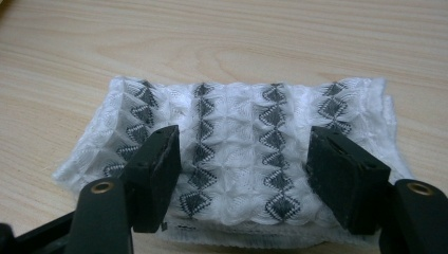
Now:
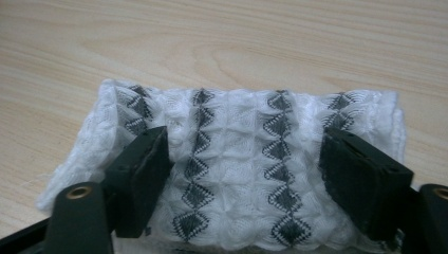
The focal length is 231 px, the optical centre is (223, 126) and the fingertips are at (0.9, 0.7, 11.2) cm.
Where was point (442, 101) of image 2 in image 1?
[434, 91]
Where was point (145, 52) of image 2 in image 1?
[152, 55]
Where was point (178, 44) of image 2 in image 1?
[182, 48]
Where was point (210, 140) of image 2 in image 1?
[213, 127]
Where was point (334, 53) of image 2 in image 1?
[329, 50]
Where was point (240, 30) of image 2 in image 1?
[240, 32]
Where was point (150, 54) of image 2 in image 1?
[157, 57]
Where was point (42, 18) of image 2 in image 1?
[63, 29]
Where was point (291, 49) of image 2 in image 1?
[287, 48]
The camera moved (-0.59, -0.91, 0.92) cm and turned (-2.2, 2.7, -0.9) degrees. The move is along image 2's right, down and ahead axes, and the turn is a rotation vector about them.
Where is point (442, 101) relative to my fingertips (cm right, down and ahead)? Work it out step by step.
In image 1: (434, 91)
Lens distortion: small
Corrected for the turn = (434, 91) rotated by (2.2, -2.7, 0.9) degrees = (417, 87)
Parallax in x = 417 - 442 = -25 px
Pixels from centre = 417 - 223 = 194 px
Depth = (focal length * move right - pixels from centre * move ahead) / parallax = (231 * (-0.59) - 194 * 0.92) / (-25) = (-136.29 - 178.48) / (-25) = -314.77 / (-25) = 12.6 cm
Right of the camera: about 12.1 cm
Down from the camera: about -1.4 cm
Offset = (right, down, depth) - fingertips = (12.1, -1.4, 12.6) - (0.9, 0.7, 11.2) = (11.2, -2.1, 1.4) cm
Between the fingers? no
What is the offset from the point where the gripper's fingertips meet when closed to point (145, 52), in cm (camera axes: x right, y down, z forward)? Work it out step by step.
In image 1: (152, 55)
Lens distortion: small
Corrected for the turn = (152, 55) rotated by (2.2, -2.7, 0.9) degrees = (140, 43)
Parallax in y = 43 - 52 = -9 px, too small to triangulate
Depth: about 14.6 cm
Right of the camera = (x - centre x) * depth / focal length = (145 - 223) * 14.6 / 231 = -4.9 cm
Down from the camera = (y - centre y) * depth / focal length = (52 - 126) * 14.6 / 231 = -4.7 cm
Offset = (right, down, depth) - fingertips = (-4.9, -4.7, 14.6) - (0.9, 0.7, 11.2) = (-5.8, -5.4, 3.4) cm
Between the fingers? no
